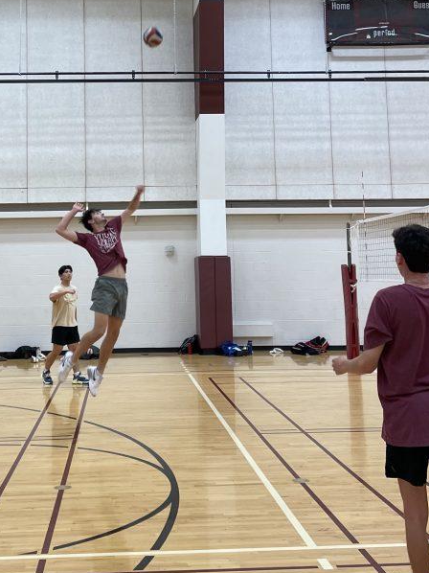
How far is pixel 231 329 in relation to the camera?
16338 millimetres

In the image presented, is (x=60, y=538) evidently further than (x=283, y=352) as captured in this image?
No

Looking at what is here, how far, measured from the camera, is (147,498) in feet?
19.0

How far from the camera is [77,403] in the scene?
33.4 ft

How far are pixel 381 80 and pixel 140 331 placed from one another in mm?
7617

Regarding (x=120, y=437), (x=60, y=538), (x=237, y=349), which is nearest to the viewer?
(x=60, y=538)

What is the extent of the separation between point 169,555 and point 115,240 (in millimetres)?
3799

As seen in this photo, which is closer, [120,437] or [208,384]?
[120,437]

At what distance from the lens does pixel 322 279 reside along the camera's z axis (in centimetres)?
1720

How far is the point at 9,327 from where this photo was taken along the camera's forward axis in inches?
647

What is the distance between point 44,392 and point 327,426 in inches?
179

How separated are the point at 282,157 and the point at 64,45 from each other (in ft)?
18.2

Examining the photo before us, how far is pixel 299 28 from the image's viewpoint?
16839 millimetres

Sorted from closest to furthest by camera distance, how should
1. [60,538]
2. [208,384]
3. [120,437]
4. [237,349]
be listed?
[60,538], [120,437], [208,384], [237,349]

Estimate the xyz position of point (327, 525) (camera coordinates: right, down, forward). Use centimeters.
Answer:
(71, 151, 523)

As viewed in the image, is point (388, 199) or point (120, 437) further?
point (388, 199)

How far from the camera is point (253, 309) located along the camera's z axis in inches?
668

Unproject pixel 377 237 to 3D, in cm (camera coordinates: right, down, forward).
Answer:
(347, -109, 1647)

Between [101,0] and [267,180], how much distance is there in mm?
5582

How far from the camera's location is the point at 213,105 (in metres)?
15.4

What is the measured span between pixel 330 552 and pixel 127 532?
126 centimetres

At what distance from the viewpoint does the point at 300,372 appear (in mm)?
13628

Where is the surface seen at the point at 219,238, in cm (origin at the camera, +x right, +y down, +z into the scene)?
(11, -103, 1595)
